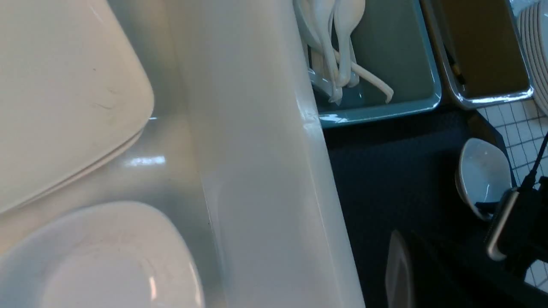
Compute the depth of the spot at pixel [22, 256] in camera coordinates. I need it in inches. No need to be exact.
Approx. 9 in.

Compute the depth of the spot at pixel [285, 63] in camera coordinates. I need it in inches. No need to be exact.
Approx. 10 in.

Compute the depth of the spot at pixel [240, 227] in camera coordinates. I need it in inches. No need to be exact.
Approx. 12 in.

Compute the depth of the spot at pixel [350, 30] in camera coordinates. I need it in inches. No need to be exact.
Approx. 19 in.

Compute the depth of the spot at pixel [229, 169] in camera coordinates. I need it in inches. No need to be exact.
Approx. 12 in.

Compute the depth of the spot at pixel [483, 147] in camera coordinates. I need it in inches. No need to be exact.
Approx. 23 in.

